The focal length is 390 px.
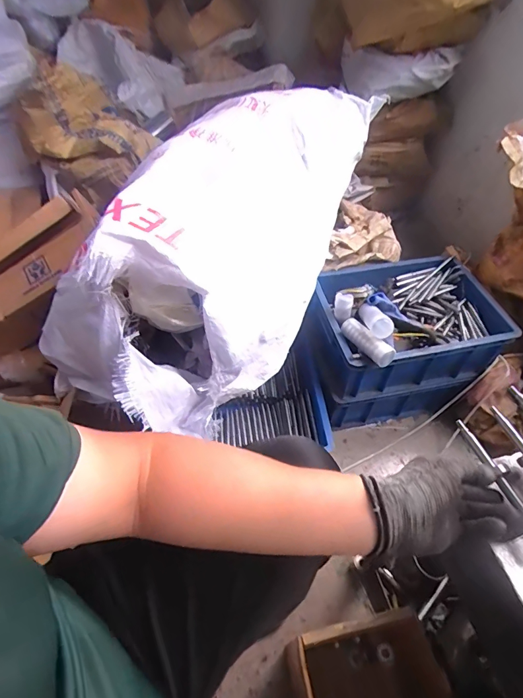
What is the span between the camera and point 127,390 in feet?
2.122

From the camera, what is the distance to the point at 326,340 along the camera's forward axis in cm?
92.6

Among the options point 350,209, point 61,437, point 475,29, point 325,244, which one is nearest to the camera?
point 61,437

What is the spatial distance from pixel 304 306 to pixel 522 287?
0.594 metres

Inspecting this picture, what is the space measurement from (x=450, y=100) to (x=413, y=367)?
1.065 m

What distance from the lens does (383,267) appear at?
1023 mm

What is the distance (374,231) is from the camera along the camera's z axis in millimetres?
1049

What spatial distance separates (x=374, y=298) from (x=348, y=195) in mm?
701

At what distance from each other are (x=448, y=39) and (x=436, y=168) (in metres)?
0.409

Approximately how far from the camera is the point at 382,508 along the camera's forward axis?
0.350 m

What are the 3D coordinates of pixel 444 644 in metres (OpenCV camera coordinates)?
(0.312, 0.502, 0.660)

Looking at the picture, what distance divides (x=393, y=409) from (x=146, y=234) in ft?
2.436

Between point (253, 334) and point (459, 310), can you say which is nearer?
point (253, 334)

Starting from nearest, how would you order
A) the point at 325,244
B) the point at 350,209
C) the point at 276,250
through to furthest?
the point at 276,250 < the point at 325,244 < the point at 350,209

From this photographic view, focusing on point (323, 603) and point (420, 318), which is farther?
point (420, 318)

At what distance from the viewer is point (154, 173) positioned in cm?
66.3

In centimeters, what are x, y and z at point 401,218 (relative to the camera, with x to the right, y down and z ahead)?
(61.2, -56.9, 169.0)

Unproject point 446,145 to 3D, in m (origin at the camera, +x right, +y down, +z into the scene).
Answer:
(0.686, -0.755, 1.435)

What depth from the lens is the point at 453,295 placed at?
1000 millimetres

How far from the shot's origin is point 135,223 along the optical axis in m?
0.610

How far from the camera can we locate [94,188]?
124.0 cm

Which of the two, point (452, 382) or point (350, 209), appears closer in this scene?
point (452, 382)

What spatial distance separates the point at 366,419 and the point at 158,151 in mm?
779
